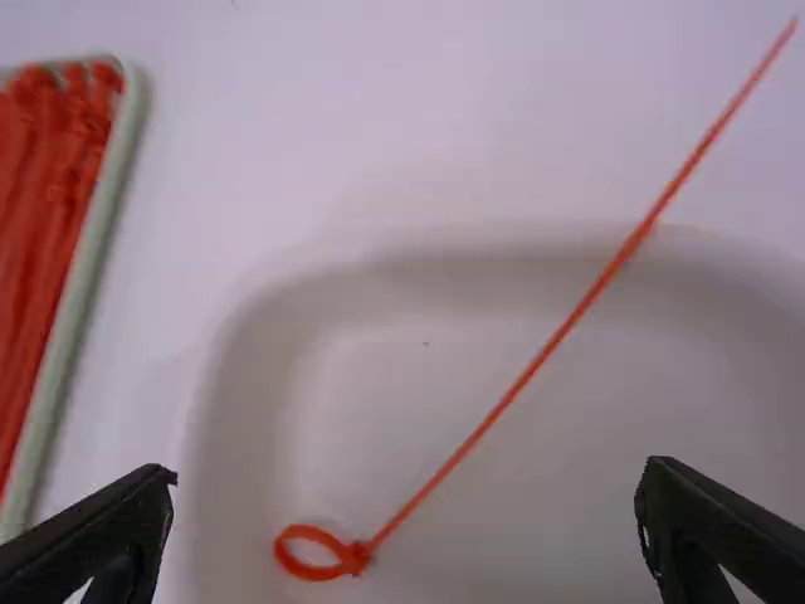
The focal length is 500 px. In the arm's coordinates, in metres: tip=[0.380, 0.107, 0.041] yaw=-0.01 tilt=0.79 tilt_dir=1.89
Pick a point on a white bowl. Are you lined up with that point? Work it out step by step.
White bowl: pixel (253, 327)
Where the gripper would land, going straight down: (478, 472)
Offset right in the image ≈ -0.071 m
Offset up in the image ≈ 0.049 m
Image right, in the arm's axes = (cos(yaw), sin(yaw)) = (cos(-0.01), sin(-0.01)) = (1.000, -0.010)
Image up, in the arm's axes = (-sin(yaw), cos(yaw)) = (0.010, 1.000)
Move = offset right · image right + offset up · image up = -0.071 · (1.000, -0.010) + 0.049 · (0.010, 1.000) = (-0.071, 0.050) m
Target = tip + move = (0.380, 0.107) + (-0.071, 0.050) = (0.309, 0.157) m
Length of the move = √((-0.071)² + 0.050²) = 0.087 m
Lined up (within 0.02 m)? 0.087 ≥ 0.02, so no
